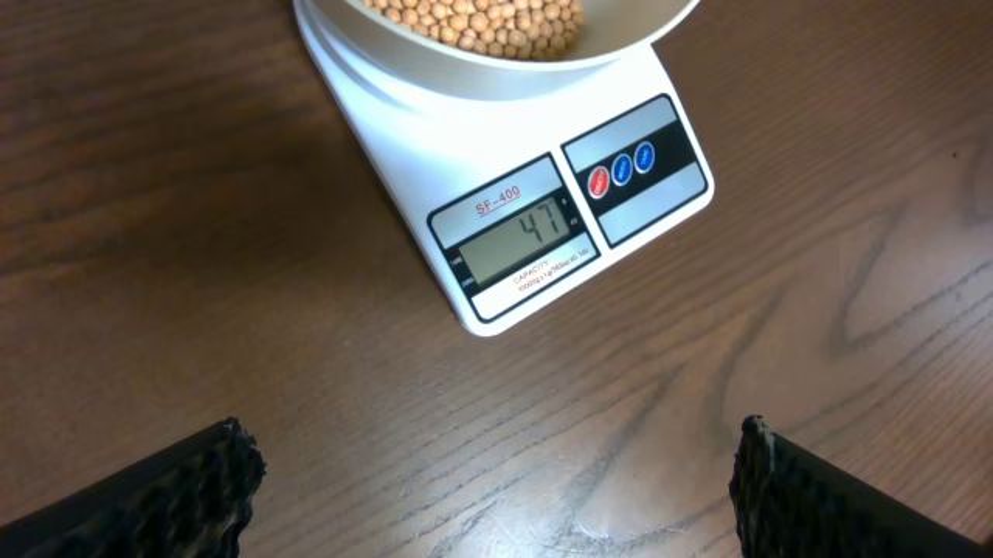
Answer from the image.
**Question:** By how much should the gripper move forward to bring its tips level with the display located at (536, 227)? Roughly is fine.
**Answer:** 15 centimetres more.

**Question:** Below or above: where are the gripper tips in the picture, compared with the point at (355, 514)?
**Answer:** In the picture, the gripper tips are above the point at (355, 514).

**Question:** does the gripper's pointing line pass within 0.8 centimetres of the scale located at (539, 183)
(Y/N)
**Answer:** N.

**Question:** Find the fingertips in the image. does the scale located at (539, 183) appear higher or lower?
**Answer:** The scale located at (539, 183) is higher in the image.

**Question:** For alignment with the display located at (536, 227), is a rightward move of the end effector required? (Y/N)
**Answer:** Y.

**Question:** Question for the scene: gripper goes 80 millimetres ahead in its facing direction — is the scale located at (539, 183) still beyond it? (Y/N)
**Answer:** Y.

